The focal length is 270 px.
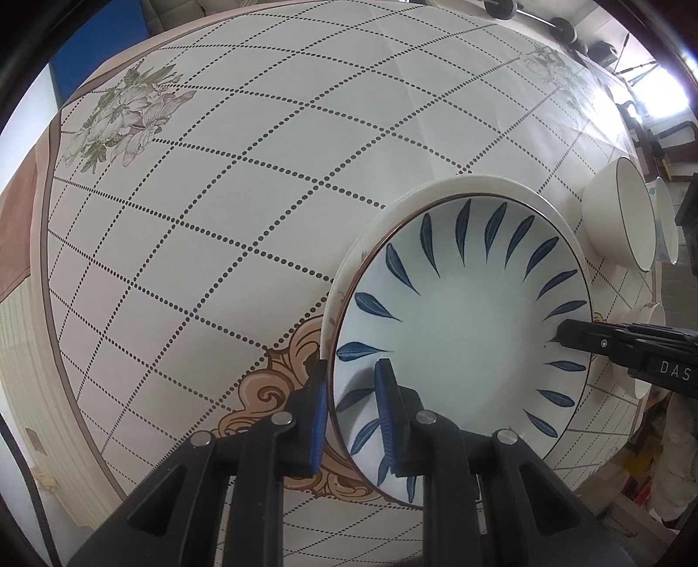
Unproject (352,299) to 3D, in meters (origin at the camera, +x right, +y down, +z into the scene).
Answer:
(0.001, 0.001, 0.120)

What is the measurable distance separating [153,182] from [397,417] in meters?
0.219

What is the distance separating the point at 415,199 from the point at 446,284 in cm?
4.9

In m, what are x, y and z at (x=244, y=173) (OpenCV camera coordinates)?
(-0.071, -0.083, 0.156)

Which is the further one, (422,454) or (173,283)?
(173,283)

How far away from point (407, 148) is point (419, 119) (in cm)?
3.0

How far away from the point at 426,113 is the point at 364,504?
325 mm

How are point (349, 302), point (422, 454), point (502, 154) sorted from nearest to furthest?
point (422, 454)
point (349, 302)
point (502, 154)

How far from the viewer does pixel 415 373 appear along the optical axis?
0.142 metres

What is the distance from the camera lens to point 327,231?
0.536ft

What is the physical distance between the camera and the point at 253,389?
0.547 ft

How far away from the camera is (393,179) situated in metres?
0.164

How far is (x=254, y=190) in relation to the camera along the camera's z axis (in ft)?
0.516

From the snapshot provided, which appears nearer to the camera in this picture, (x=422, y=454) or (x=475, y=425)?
(x=422, y=454)

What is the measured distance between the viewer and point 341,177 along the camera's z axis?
0.530 ft

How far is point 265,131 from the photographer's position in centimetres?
15.4

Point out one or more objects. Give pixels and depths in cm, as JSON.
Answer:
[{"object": "tablecloth", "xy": [244, 182], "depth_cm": 15.6}, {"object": "blue-leaf plate", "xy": [462, 331], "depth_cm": 14.6}]

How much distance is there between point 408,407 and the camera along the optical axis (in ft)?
0.269
